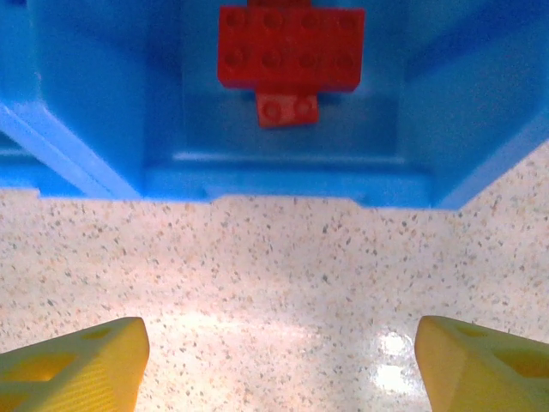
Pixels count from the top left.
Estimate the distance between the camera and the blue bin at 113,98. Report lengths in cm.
~12.9 centimetres

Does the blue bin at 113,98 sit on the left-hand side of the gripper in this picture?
yes

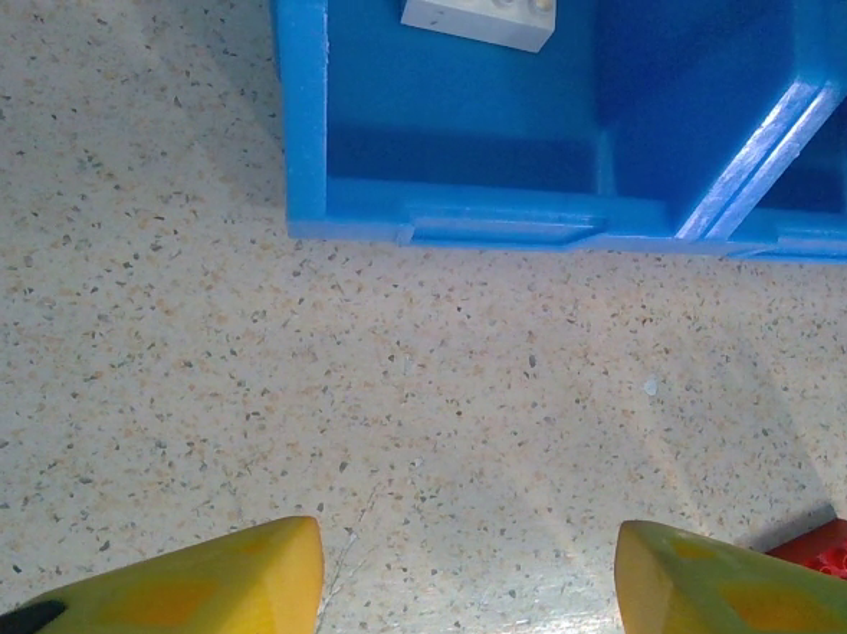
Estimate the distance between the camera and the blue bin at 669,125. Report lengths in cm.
~21.8 centimetres

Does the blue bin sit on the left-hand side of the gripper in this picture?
no

